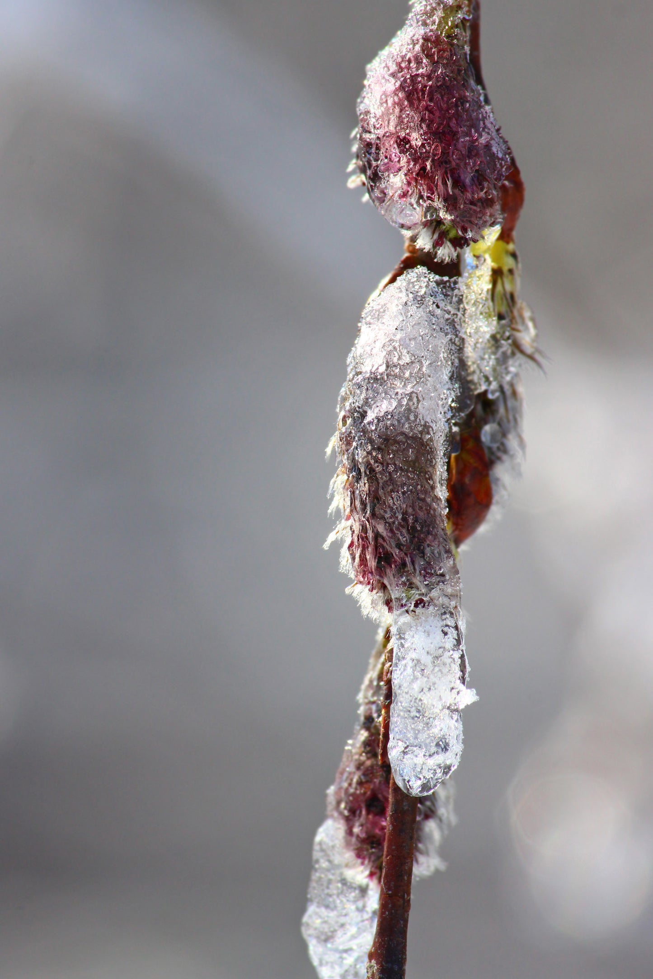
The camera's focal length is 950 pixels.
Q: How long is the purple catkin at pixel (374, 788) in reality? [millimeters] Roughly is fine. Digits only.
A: 17
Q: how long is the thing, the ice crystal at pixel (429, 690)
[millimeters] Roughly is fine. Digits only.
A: 13
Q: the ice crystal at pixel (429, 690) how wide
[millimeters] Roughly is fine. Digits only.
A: 5
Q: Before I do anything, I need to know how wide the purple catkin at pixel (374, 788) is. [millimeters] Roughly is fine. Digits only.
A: 9
